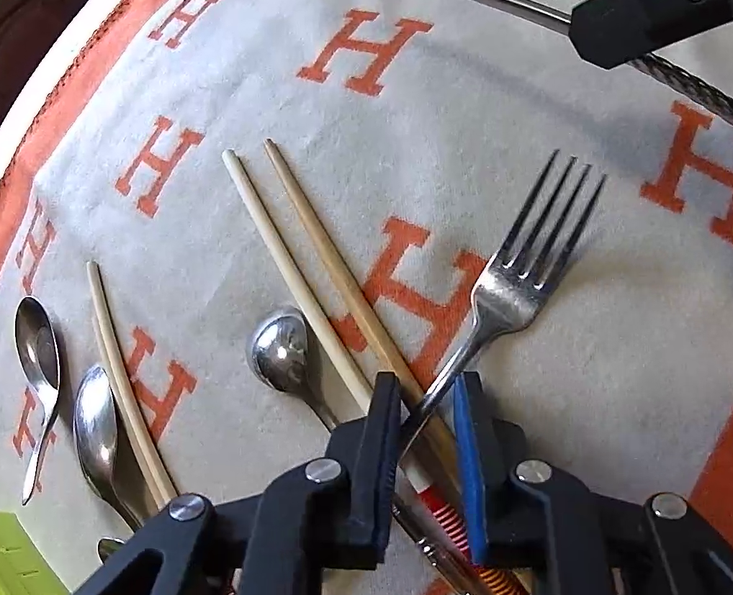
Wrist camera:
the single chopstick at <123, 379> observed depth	0.169 m
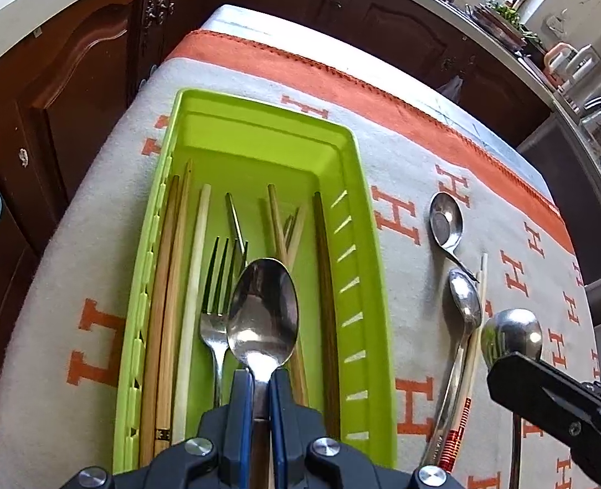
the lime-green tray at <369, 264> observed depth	0.179 m
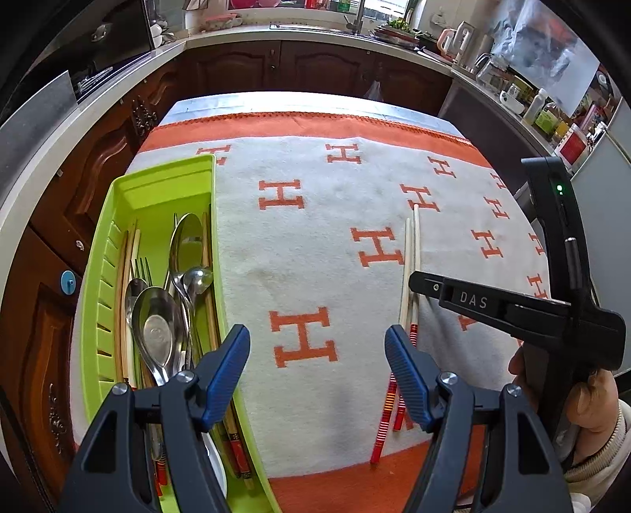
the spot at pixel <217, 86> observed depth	0.679 m
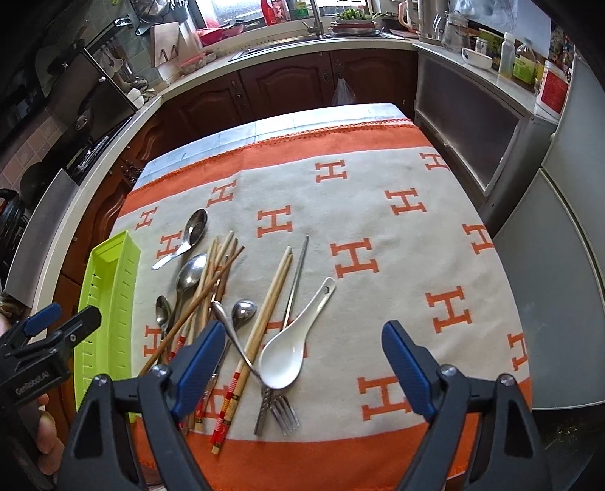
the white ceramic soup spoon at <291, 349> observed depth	0.209 m
